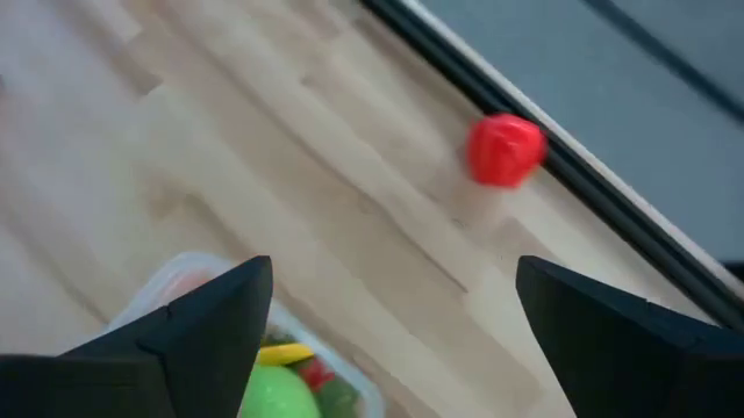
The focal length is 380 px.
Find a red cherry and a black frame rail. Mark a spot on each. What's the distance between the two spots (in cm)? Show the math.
Red cherry: at (507, 144), depth: about 28.7 cm
Black frame rail: at (680, 267), depth: about 30.7 cm
Difference across the image: about 17.9 cm
Depth difference = 30.7 - 28.7 = 2.0 cm
Straight-line distance = sqrt(difference across the image^2 + depth difference^2) = sqrt(17.9^2 + 2.0^2) = 18.0 cm
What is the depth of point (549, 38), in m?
1.325
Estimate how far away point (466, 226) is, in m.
0.320
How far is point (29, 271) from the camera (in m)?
0.296
